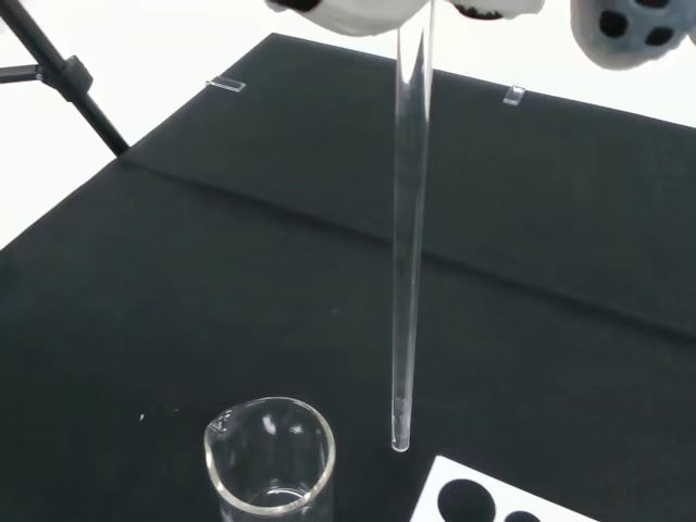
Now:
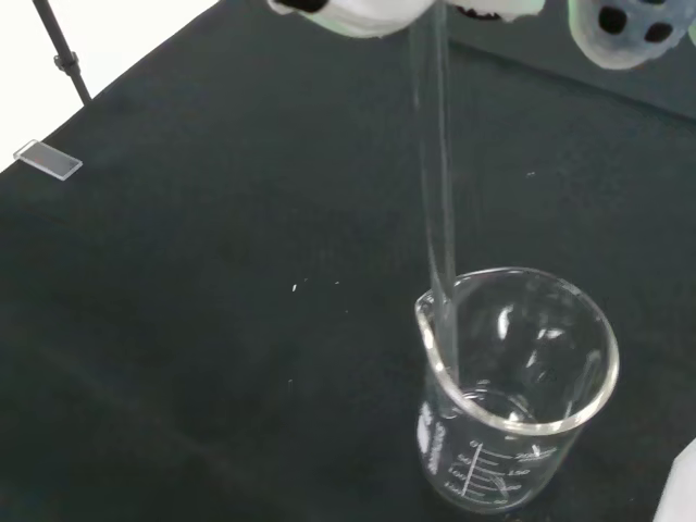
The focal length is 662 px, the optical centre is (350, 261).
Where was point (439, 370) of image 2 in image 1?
[213, 476]
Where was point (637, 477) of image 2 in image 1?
out of view
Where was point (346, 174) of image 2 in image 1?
[189, 319]
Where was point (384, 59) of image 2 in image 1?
[226, 222]
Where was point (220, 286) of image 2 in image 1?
[80, 420]
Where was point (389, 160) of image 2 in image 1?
[225, 306]
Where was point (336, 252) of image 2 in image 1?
[177, 385]
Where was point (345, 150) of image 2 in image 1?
[190, 299]
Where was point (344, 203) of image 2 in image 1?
[186, 344]
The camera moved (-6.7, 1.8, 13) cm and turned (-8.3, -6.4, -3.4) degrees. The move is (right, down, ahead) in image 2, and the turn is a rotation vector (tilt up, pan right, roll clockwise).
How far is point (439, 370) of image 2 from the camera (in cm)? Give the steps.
In image 1: (213, 476)
Lens distortion: small
With the camera's turn undone = (213, 476) rotated by (8.3, 6.4, 3.4) degrees = (283, 366)
Parallax in x = 283 − 439 = -156 px
Pixels from centre = 283 − 350 = -67 px
Depth = (focal length × move right − pixels from centre × move ahead) / parallax = (662 × (-6.7) − (-67) × 13) / (-156) = (-4435.4 − (-871)) / (-156) = -3564.4 / (-156) = 22.8 cm
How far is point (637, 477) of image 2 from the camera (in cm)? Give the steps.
In image 1: out of view, so can't triangulate
Depth by eye ≈ 30.4 cm
